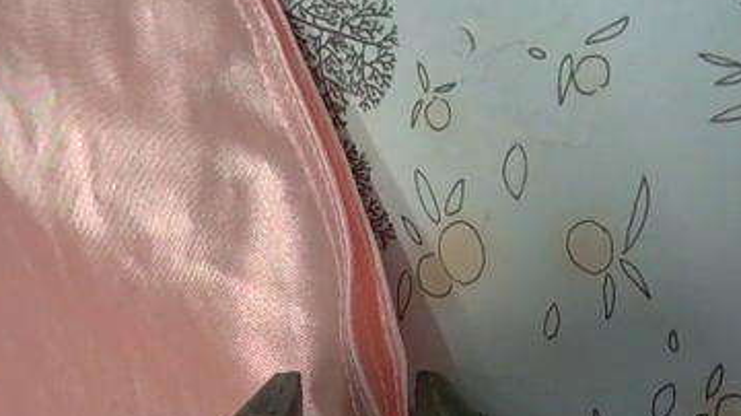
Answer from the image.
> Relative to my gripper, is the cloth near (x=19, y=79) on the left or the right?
Left
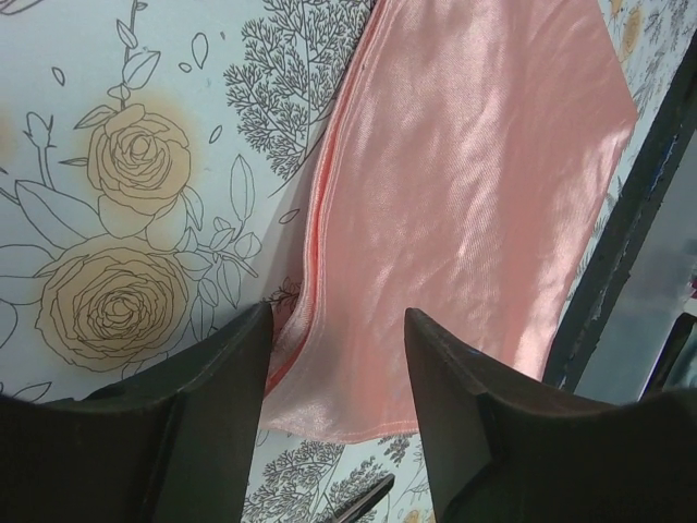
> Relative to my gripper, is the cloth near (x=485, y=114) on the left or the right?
Right
